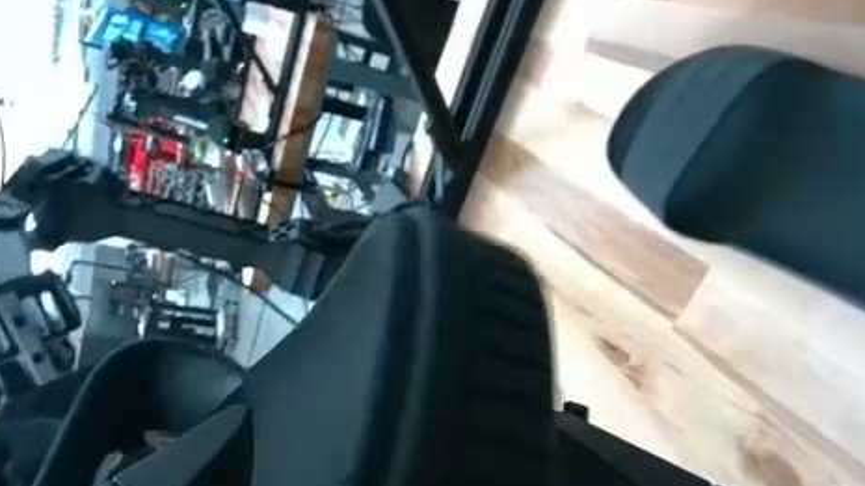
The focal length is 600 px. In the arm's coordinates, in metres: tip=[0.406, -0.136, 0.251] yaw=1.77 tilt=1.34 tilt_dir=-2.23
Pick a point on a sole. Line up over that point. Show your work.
Sole: at (408, 457)
Going straight down, the gripper lands: right of the image
Gap right in the image ≈ 0.024 m (as if seen from straight overhead; perspective puts the point's pixel left of the landing spot)
Gap up in the image ≈ -0.011 m
Image right, in the arm's axes = (cos(yaw), sin(yaw)) = (cos(1.77), sin(1.77)) = (-0.198, 0.980)
Image up, in the arm's axes = (-sin(yaw), cos(yaw)) = (-0.980, -0.198)
Move = gap right * image right + gap up * image up = 0.024 * (-0.198, 0.980) + (-0.011) * (-0.980, -0.198) = (0.006, 0.026) m
Target = tip + move = (0.406, -0.136) + (0.006, 0.026) = (0.412, -0.110) m
Length of the move = sqrt(0.006^2 + 0.026^2) = 0.027 m
Already lined up (within 0.02 m)? 0.027 >= 0.02, so no
